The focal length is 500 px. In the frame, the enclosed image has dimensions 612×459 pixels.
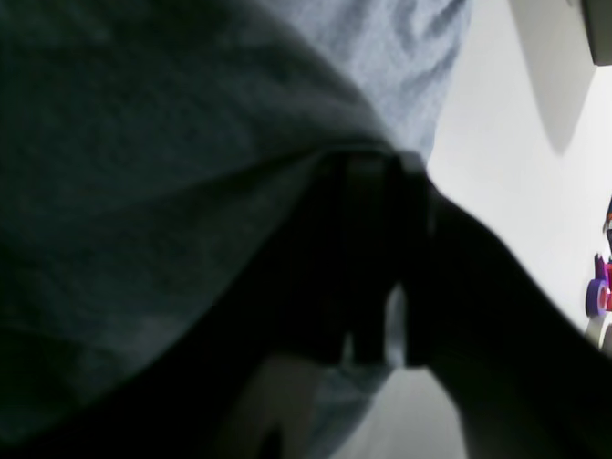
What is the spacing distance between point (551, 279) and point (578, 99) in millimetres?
233

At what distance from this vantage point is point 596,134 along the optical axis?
646 mm

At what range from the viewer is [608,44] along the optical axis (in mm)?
580

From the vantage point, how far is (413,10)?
271 millimetres

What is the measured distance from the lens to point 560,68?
0.53 meters

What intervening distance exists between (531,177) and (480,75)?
15.1cm

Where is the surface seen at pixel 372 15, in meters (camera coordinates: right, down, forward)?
(0.034, -0.108, 0.250)

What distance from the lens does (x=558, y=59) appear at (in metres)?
0.52

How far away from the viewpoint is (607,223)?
711 millimetres

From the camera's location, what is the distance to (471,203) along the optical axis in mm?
388

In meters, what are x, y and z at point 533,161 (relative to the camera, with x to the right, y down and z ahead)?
(0.234, -0.070, 0.485)

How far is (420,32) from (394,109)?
0.164ft

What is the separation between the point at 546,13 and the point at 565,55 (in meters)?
0.07

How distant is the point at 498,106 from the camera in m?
0.41

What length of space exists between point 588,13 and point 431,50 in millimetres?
428

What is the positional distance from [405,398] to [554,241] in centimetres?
32.1

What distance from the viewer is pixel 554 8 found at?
0.50m

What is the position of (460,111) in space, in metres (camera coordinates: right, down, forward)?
(0.116, -0.089, 0.363)
